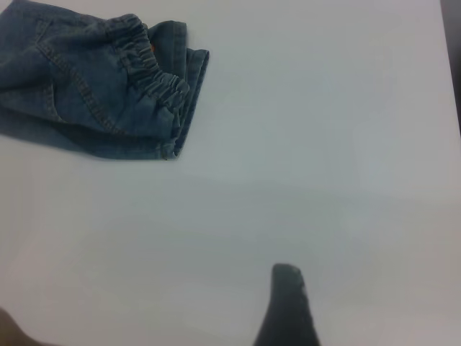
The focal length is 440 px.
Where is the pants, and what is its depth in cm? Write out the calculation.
Location: (94, 86)
Opposite edges: (89, 152), (106, 19)
Size in pixels = sqrt((106 - 89)**2 + (152 - 19)**2) = 134 px
Actual size ~ 15.2 cm
Depth = focal length * actual size / size in pixels = 440 * 15.2 / 134 = 49.9 cm
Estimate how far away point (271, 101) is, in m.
0.553
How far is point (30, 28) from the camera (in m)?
0.596
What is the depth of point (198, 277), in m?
0.423
